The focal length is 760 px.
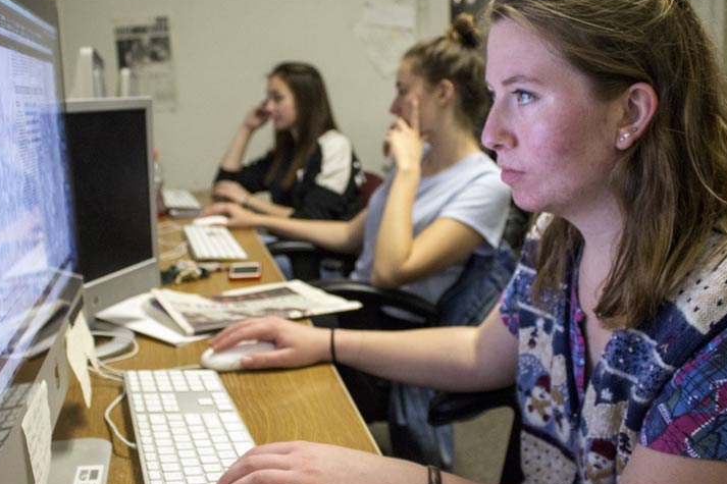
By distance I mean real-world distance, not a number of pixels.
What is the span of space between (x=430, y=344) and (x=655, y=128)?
0.49m

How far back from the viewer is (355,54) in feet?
12.0

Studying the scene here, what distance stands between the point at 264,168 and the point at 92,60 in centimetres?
146

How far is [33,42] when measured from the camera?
2.68ft

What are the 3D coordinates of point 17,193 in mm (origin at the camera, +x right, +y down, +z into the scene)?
(-316, -45, 697)

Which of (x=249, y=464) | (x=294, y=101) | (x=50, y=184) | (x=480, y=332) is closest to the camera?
(x=249, y=464)

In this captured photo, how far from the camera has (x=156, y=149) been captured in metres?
3.50

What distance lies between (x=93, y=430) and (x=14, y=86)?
40 cm

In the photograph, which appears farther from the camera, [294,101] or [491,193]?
[294,101]

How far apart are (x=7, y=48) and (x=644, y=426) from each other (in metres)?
0.70

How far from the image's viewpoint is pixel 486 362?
1148 millimetres

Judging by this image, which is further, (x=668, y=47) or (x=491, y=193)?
(x=491, y=193)

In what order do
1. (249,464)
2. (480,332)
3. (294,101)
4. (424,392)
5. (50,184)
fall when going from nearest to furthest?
(249,464) < (50,184) < (480,332) < (424,392) < (294,101)

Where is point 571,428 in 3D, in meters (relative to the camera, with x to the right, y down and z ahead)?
(0.26, 0.24, 0.98)

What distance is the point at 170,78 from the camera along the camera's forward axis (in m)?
3.53

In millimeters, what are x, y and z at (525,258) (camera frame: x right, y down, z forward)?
(232, 23, 1096)

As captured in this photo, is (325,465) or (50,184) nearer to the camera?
(325,465)

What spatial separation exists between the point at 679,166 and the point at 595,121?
10cm

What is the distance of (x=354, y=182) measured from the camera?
294 cm

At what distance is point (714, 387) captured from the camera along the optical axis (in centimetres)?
72

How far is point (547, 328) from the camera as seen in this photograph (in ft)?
3.36

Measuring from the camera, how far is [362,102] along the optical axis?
3708mm

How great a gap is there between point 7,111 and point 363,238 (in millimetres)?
1640
